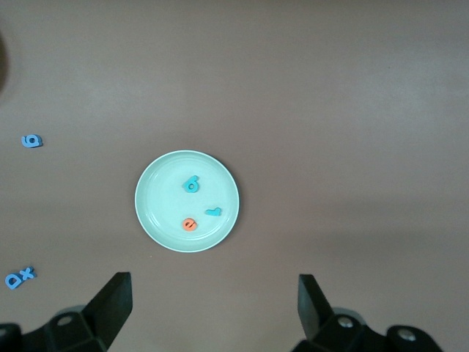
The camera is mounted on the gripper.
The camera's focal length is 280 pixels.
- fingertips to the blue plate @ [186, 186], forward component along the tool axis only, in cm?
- approx. 38.8 centimeters
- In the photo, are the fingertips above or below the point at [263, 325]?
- above
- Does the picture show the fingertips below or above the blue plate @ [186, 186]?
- below
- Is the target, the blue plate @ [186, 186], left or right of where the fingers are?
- left
